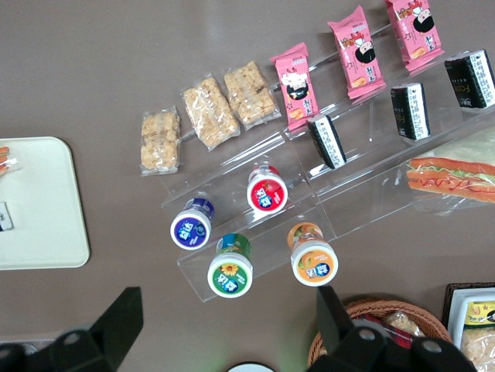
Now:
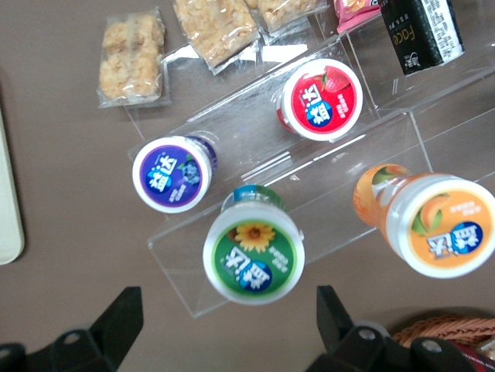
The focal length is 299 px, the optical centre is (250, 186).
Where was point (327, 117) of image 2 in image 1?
[269, 203]
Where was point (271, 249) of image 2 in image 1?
[237, 275]
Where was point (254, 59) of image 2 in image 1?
[238, 137]
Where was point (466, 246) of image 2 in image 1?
[322, 273]
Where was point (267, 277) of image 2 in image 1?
[235, 286]
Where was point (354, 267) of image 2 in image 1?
hidden
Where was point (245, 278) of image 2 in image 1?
[226, 286]
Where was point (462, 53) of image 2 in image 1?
[344, 163]
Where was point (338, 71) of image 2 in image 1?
[274, 181]
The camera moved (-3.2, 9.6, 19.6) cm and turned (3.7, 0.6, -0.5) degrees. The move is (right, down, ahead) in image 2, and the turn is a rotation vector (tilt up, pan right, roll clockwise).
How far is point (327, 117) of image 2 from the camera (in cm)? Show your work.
In image 1: (269, 203)
Lens distortion: small
Corrected for the turn = (269, 203) rotated by (-3.7, -0.6, 0.5) degrees = (266, 223)
Disparity in y = 223 - 117 = 106 px
Pixels from centre = 223 - 186 = 37 px
Depth = (focal length × move down - pixels from centre × move ahead) / disparity = (299 × 9.6 - 37 × 19.6) / 106 = (2870.4 - 725.2) / 106 = 2145.2 / 106 = 20.2 cm
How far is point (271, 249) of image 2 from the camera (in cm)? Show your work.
In image 1: (237, 275)
Lens distortion: small
Corrected for the turn = (237, 275) rotated by (-3.7, -0.6, 0.5) degrees = (233, 296)
Disparity in y = 296 - 249 = 47 px
Pixels from centre = 296 - 186 = 110 px
Depth = (focal length × move down - pixels from centre × move ahead) / disparity = (299 × 9.6 - 110 × 19.6) / 47 = (2870.4 - 2156) / 47 = 714.4 / 47 = 15.2 cm
